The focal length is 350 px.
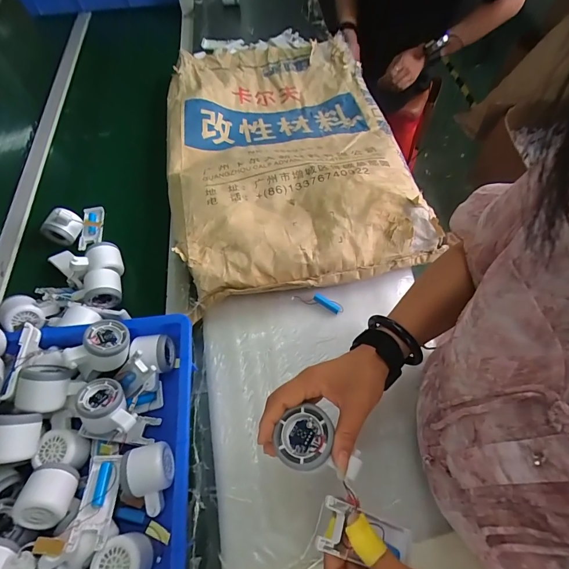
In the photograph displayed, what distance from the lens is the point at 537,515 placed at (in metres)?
0.23

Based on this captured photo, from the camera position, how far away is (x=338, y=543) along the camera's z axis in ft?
0.94

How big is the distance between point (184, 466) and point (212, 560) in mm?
126

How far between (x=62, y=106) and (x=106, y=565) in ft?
3.22

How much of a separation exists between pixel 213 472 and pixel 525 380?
16.21 inches

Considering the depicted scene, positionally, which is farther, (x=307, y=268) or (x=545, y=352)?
(x=307, y=268)

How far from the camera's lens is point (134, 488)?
1.471 ft

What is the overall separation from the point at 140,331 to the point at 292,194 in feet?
1.12

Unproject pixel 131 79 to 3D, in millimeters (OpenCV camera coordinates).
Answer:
(-552, -738, 1278)

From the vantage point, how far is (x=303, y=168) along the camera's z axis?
651 mm

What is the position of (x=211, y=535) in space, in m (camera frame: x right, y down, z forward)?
(-0.095, 0.326, 0.460)

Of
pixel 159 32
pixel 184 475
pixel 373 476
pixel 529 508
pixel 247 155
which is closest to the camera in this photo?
pixel 529 508

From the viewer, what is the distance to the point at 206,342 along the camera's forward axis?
578 millimetres

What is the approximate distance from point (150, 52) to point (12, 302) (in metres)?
1.02

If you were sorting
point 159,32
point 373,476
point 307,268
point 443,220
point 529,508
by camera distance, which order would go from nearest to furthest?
point 529,508
point 373,476
point 307,268
point 159,32
point 443,220

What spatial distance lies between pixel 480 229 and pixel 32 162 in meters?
0.95

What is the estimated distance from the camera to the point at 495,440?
0.27m

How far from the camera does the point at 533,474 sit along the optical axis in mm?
242

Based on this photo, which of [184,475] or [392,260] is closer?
[184,475]

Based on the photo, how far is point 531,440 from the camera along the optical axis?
9.71 inches

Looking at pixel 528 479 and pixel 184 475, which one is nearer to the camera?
pixel 528 479

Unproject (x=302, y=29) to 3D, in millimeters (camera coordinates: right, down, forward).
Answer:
(55, -794, 1104)

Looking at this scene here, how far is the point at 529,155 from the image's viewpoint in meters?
1.56
